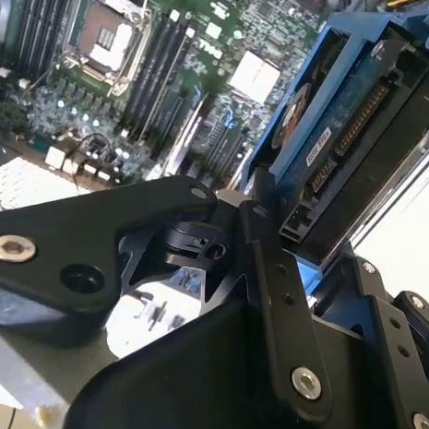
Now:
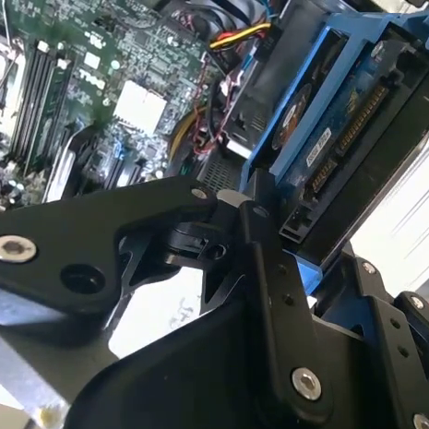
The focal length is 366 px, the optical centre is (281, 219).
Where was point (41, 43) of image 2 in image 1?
[174, 12]
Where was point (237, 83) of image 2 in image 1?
hidden
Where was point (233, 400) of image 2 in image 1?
on the gripper
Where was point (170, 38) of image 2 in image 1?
[291, 9]
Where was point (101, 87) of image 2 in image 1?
[217, 56]
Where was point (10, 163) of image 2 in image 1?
[123, 131]
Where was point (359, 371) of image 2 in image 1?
on the gripper
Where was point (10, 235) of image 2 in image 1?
on the gripper
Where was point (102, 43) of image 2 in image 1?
[226, 14]
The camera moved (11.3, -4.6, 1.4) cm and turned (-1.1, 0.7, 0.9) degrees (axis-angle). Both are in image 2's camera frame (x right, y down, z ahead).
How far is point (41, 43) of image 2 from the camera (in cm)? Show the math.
Same point in image 1: (174, 12)
Lens distortion: small
Without the rotation = (174, 12) rotated by (1.1, -0.7, -0.9) degrees = (165, 4)
Parallax in x = 165 - 41 = 124 px
Pixels from centre = 165 - 281 = -116 px
Depth = (focal length * move right - pixels from centre * move ahead) / parallax = (366 * 11.3 - (-116) * 1.4) / 124 = (4135.8 - (-162.4)) / 124 = 4298.2 / 124 = 34.7 cm
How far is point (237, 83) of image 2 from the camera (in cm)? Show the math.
Same point in image 1: hidden, so can't triangulate
Depth: about 32.2 cm
